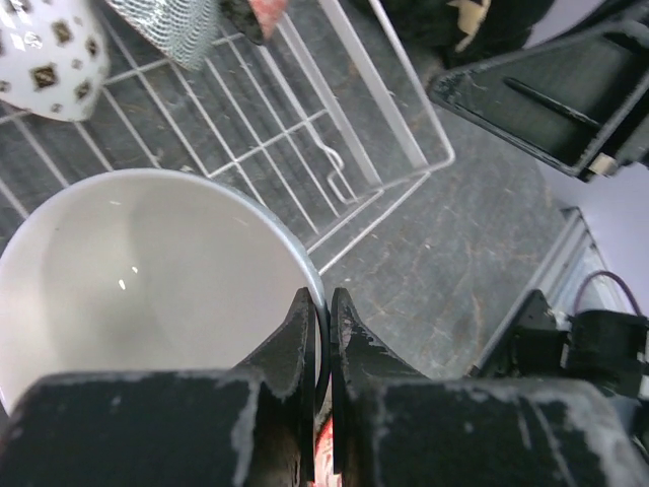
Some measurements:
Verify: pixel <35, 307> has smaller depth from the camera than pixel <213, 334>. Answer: Yep.
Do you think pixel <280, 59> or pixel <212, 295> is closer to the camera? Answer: Pixel <212, 295>.
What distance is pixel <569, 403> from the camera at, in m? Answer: 0.032 metres.
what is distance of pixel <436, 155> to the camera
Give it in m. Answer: 0.496 metres.
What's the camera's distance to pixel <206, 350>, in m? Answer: 0.179 metres.
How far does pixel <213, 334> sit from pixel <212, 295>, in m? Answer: 0.018 metres.
